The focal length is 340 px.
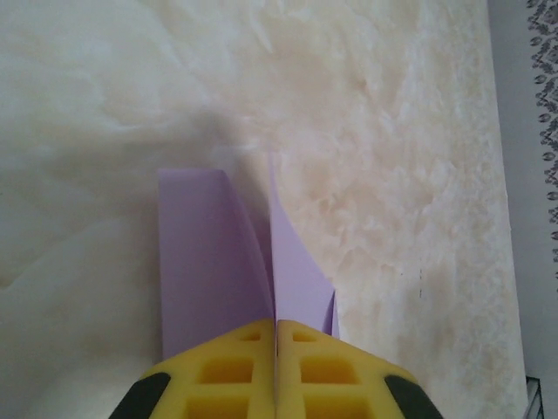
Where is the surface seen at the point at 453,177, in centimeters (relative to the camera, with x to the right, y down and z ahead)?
(17.2, -3.3, 32.5)

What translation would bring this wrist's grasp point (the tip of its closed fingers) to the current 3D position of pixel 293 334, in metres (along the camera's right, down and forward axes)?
(0.004, -0.005, -0.012)

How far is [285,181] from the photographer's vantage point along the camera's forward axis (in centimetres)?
15.8

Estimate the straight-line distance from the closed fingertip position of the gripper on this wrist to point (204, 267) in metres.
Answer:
0.040

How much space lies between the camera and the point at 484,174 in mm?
407

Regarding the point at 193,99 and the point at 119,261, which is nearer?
the point at 119,261

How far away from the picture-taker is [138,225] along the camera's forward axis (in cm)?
10.8

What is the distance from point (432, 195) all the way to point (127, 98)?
0.821 feet

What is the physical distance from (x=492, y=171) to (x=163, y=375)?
486mm

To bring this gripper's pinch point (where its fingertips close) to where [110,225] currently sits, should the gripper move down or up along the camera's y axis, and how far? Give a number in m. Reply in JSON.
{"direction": "up", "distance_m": 0.030}

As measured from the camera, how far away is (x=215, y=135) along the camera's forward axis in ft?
0.435

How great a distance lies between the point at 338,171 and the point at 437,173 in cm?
15.1

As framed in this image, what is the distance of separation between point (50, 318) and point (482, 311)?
1.292 feet

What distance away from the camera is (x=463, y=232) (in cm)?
33.3

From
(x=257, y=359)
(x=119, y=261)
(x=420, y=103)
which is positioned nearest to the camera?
(x=257, y=359)

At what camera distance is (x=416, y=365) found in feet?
0.782

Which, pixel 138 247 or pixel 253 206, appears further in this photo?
pixel 253 206

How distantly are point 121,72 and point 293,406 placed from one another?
0.106 meters

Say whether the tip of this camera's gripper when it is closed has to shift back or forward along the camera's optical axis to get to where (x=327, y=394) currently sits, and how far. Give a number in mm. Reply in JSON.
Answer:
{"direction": "back", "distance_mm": 35}

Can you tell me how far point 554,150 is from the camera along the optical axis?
506mm

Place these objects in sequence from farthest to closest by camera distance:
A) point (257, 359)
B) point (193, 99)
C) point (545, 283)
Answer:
point (545, 283) → point (193, 99) → point (257, 359)

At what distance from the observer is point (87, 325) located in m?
0.096

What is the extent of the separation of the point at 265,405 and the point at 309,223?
116 mm

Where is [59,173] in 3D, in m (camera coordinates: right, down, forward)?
(-0.059, -0.011, 0.094)

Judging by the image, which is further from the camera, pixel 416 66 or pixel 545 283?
pixel 545 283

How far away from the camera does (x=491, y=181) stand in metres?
0.428

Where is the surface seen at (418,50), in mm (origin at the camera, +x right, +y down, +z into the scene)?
(123, -137, 288)
